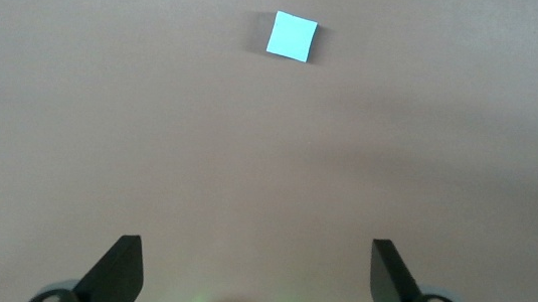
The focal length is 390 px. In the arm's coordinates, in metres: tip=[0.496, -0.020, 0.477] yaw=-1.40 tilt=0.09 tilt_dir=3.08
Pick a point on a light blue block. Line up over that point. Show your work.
Light blue block: pixel (293, 33)
Where the gripper would land: (281, 99)
Error right in the picture ≈ 0.020 m
Error up in the picture ≈ 0.103 m
Picture right, in the arm's axes = (cos(yaw), sin(yaw)) = (cos(-1.40), sin(-1.40)) = (0.170, -0.985)
Picture up, in the arm's axes = (-sin(yaw), cos(yaw)) = (0.985, 0.170)
Move = error right * picture right + error up * picture up = 0.020 * (0.170, -0.985) + 0.103 * (0.985, 0.170) = (0.105, -0.002) m
Target = tip + move = (0.496, -0.020) + (0.105, -0.002) = (0.601, -0.022) m
Distance to move = sqrt(0.105^2 + (-0.002)^2) = 0.105 m
Lined up to begin with (within 0.02 m)? 0.105 >= 0.02, so no
